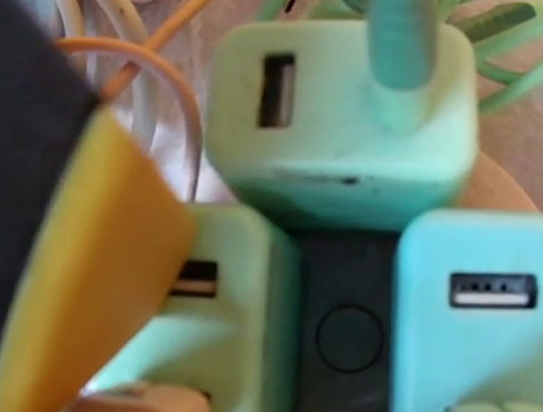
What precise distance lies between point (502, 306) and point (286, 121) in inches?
1.49

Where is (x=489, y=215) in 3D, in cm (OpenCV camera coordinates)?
(2.8, 0.1, 6.9)

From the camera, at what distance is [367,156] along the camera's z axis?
73 mm

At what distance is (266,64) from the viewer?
0.261 feet

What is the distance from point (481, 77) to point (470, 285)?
0.099 meters

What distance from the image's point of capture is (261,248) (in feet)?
0.241

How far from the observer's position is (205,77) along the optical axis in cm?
16.3

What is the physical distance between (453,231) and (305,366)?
0.139 feet

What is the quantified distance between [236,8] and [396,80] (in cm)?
11.2

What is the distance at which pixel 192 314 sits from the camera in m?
0.073

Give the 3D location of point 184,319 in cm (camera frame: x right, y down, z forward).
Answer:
(-1.2, 1.5, 7.3)

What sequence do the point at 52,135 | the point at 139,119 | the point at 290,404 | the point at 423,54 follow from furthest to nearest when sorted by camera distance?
the point at 139,119
the point at 290,404
the point at 423,54
the point at 52,135

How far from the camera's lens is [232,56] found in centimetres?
8.0

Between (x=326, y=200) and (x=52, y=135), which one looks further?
(x=326, y=200)

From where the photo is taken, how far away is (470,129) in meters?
0.071

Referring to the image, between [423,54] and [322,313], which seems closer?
[423,54]

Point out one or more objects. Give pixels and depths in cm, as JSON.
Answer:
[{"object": "socket", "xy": [346, 339], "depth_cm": 9.8}]

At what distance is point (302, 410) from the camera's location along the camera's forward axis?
0.097m
